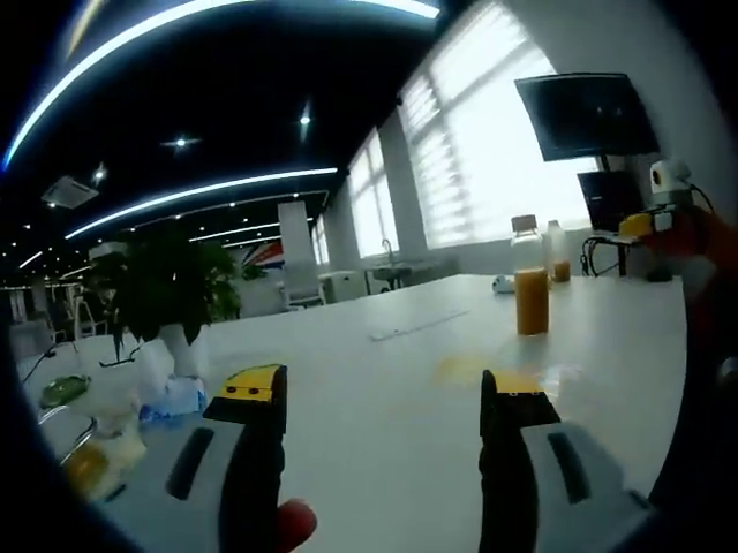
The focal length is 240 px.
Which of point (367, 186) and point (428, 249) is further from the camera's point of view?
point (367, 186)

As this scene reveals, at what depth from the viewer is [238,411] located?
2.55 inches

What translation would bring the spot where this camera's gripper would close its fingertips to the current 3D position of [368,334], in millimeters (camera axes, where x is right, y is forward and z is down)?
(-20, 511, 132)

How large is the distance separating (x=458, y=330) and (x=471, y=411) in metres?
0.30

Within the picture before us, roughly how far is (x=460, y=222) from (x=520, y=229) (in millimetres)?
1602

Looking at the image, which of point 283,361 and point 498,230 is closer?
point 283,361

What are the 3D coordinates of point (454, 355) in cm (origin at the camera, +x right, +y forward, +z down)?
(14.5, 41.8, 16.6)

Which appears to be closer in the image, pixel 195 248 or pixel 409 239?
pixel 195 248

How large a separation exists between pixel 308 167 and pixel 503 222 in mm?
3500

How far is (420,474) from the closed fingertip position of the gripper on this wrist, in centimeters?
15.6

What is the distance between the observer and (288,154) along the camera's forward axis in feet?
11.16

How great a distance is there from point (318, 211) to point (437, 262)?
4.03 m

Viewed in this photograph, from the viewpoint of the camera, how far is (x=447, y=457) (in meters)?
0.18

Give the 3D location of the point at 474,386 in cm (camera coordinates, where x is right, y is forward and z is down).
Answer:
(14.1, 30.3, 17.4)

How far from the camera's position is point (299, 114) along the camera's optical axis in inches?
102.60

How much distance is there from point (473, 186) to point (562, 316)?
148.1 cm

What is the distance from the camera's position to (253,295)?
2478 millimetres

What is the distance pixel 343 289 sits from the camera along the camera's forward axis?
3271mm

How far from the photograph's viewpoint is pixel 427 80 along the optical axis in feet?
6.01

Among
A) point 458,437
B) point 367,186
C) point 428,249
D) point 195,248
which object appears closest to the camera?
point 458,437

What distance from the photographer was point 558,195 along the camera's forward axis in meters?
1.05

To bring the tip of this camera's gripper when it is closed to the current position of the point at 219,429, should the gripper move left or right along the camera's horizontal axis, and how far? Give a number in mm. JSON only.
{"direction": "left", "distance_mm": 48}

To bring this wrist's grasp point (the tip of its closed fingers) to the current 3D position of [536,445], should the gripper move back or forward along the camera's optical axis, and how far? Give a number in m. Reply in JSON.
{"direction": "back", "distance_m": 0.077}

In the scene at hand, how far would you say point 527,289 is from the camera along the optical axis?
0.38 metres

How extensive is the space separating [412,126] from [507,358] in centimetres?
252.1

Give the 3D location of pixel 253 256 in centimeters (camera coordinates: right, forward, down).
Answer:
(-264.6, 474.4, -21.8)

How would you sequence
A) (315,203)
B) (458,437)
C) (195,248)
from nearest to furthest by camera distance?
(458,437)
(195,248)
(315,203)
